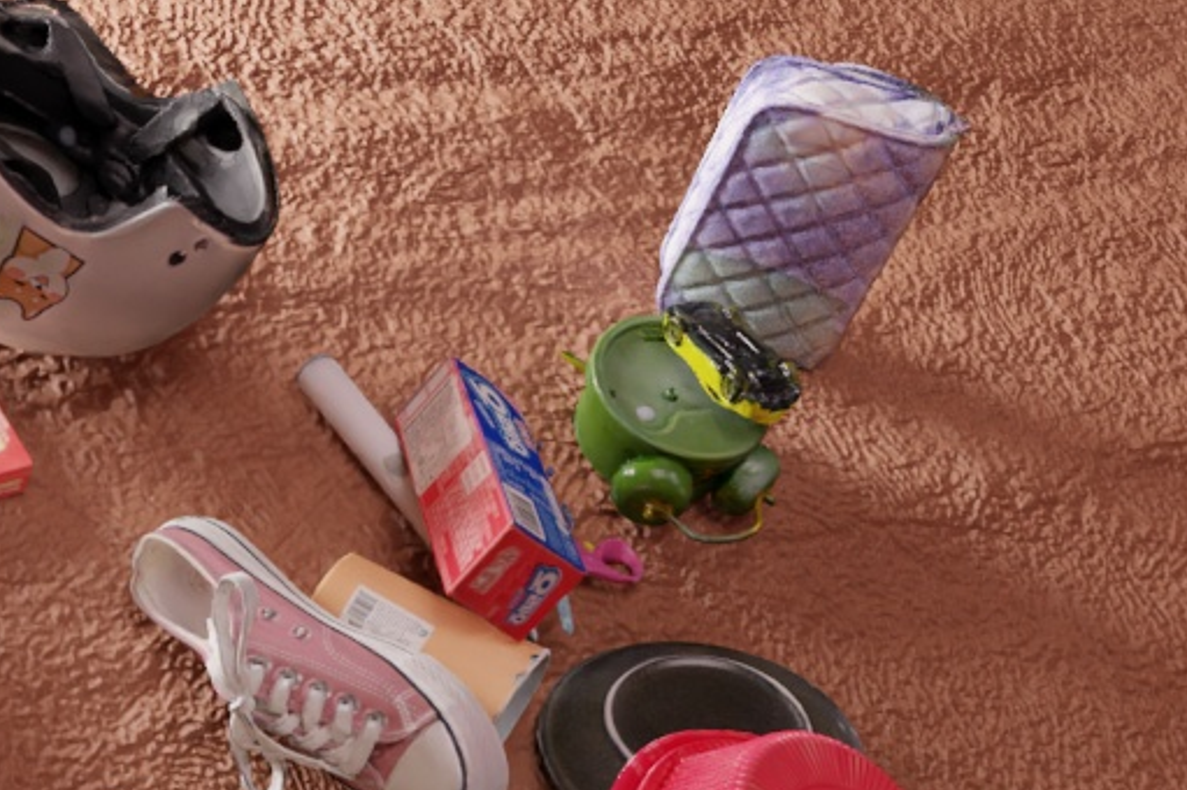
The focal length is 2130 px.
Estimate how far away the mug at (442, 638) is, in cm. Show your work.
Endpoints: (340, 557), (532, 701)
True size ≈ 13.0 cm
Size in pixels = √((532 − 340)² + (701 − 557)²) = 240 px
Distance from the camera = focal length × true size / size in pixels = 2130 × 13.0 / 240 = 115.4 cm
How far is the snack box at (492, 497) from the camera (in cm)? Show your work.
Endpoints: (434, 370), (531, 635)
True size ≈ 15.6 cm
Size in pixels = √((531 − 434)² + (635 − 370)²) = 282 px
Distance from the camera = focal length × true size / size in pixels = 2130 × 15.6 / 282 = 117.8 cm
